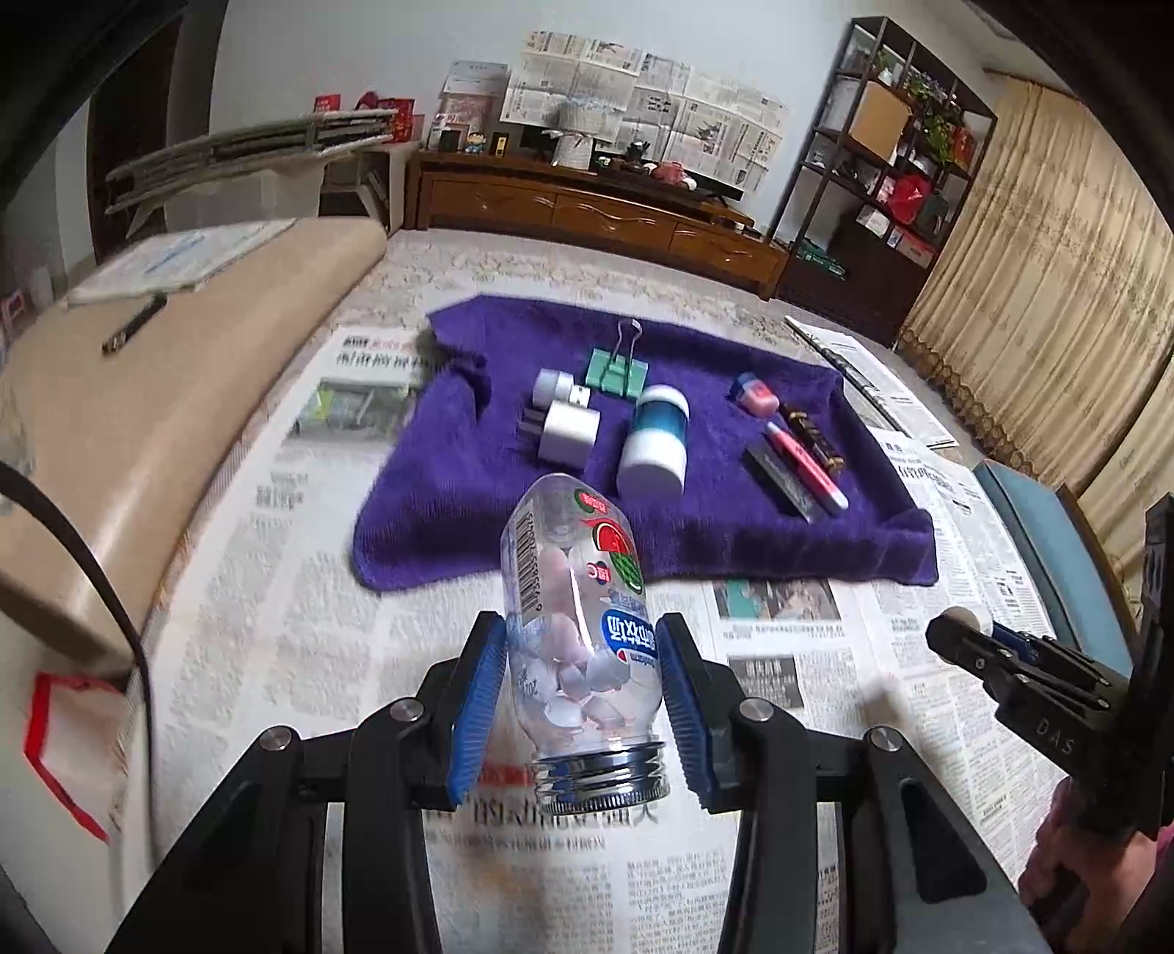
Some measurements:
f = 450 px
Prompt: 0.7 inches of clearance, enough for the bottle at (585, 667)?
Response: No.

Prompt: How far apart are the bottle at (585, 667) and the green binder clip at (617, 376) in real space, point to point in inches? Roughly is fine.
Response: Approx. 10 inches.

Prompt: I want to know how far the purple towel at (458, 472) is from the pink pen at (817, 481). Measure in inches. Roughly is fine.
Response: Approx. 10 inches.

